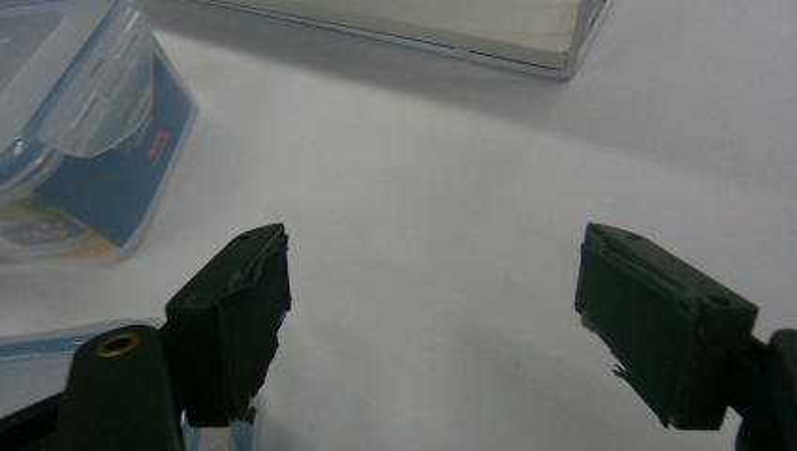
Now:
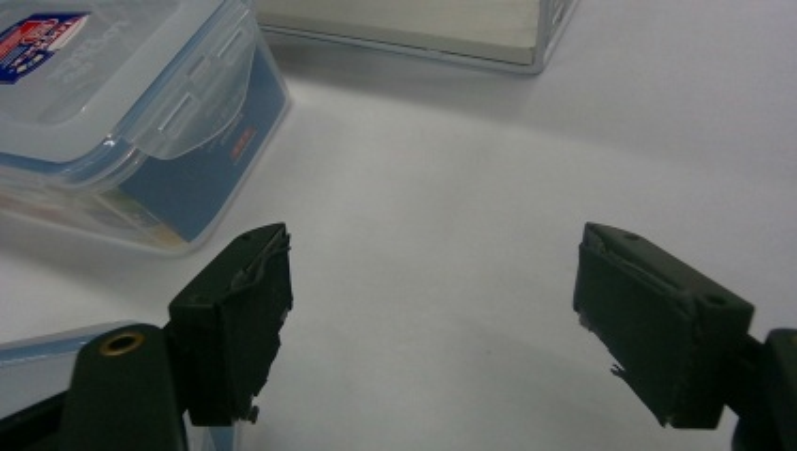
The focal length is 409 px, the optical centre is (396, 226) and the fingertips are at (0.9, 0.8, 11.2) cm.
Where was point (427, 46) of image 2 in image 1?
[454, 44]
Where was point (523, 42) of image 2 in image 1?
[556, 46]
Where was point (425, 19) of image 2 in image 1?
[453, 17]
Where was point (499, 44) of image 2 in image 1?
[531, 46]
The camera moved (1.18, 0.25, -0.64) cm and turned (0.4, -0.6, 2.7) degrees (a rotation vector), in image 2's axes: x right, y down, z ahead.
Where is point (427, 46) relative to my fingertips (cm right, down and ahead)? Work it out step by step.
Same point in image 1: (454, 44)
Lens distortion: small
Corrected for the turn = (454, 44) rotated by (-0.4, 0.6, -2.7) degrees = (450, 45)
Shift in x = 450 − 427 = 23 px
Pixels from centre = 450 − 396 = 54 px
Depth = (focal length × move right − pixels from centre × move ahead) ÷ shift = (409 × 1.18 − 54 × (-0.64)) ÷ 23 = (482.62 − (-34.56)) ÷ 23 = 517.18 ÷ 23 = 22.5 cm
Right of the camera = (x − centre x) × depth ÷ focal length = (427 − 396) × 22.5 ÷ 409 = 1.7 cm
Down from the camera = (y − centre y) × depth ÷ focal length = (46 − 226) × 22.5 ÷ 409 = -9.9 cm
From the fingertips = (right, down, depth) − fingertips = (1.7, -9.9, 22.5) − (0.9, 0.8, 11.2) = (0.8, -10.7, 11.3) cm
Between the fingers? no
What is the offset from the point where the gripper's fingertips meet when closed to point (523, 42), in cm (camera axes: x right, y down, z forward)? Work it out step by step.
Same point in image 1: (556, 46)
Lens distortion: small
Corrected for the turn = (556, 46) rotated by (-0.4, 0.6, -2.7) degrees = (552, 41)
Shift in x = 552 − 523 = 29 px
Pixels from centre = 552 − 396 = 156 px
Depth = (focal length × move right − pixels from centre × move ahead) ÷ shift = (409 × 1.18 − 156 × (-0.64)) ÷ 29 = (482.62 − (-99.84)) ÷ 29 = 582.46 ÷ 29 = 20.1 cm
Right of the camera = (x − centre x) × depth ÷ focal length = (523 − 396) × 20.1 ÷ 409 = 6.2 cm
Down from the camera = (y − centre y) × depth ÷ focal length = (42 − 226) × 20.1 ÷ 409 = -9.0 cm
From the fingertips = (right, down, depth) − fingertips = (6.2, -9.0, 20.1) − (0.9, 0.8, 11.2) = (5.3, -9.8, 8.9) cm
Between the fingers? no
